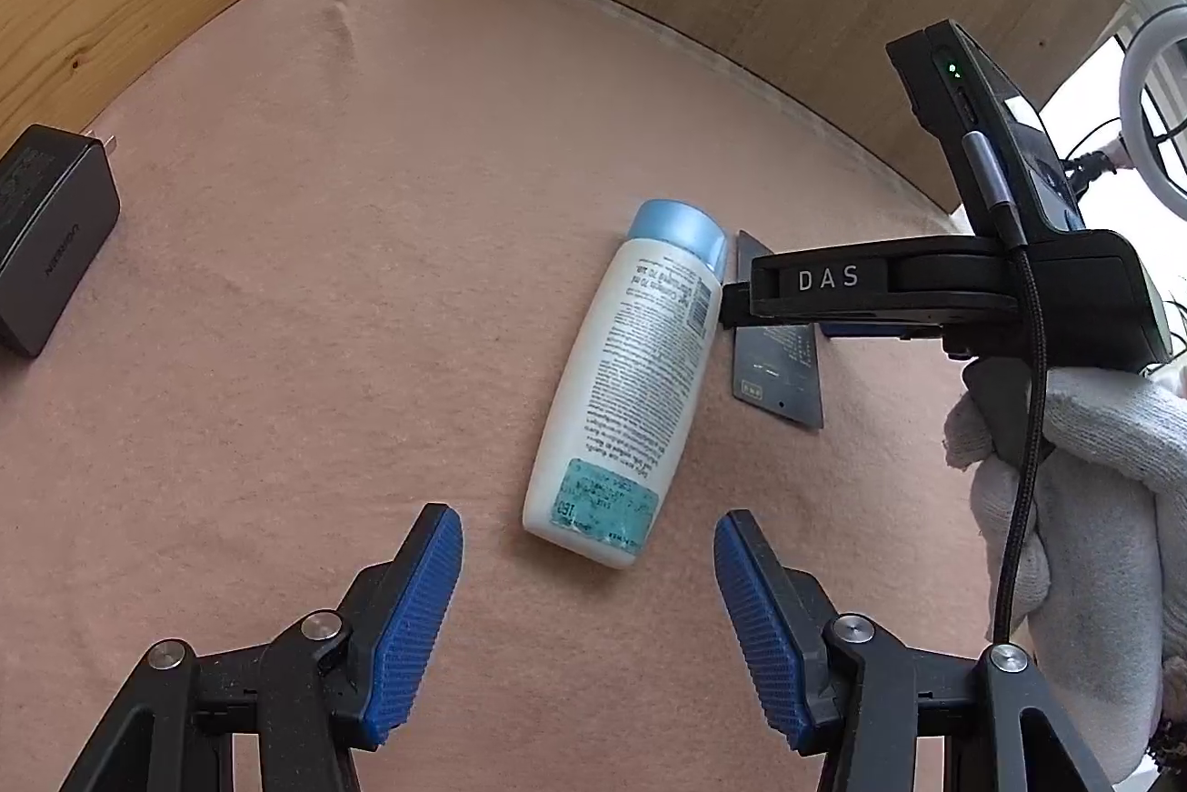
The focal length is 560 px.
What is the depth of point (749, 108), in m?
0.35
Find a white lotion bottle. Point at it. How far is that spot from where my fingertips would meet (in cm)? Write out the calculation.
Where the fingertips would meet: pixel (587, 513), depth ≈ 13.1 cm
White lotion bottle: pixel (623, 406), depth ≈ 16.6 cm
Ahead = object depth - fingertip depth = 16.6 - 13.1 = 3.5 cm
Right of the fingertips ≈ 1.1 cm
Down from the fingertips ≈ -2.3 cm
Distance = √(ahead² + right² + down²) = √(3.5² + 1.1² + (-2.3)²) = 4.3 cm
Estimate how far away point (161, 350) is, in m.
0.14
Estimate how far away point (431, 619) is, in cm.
9.2
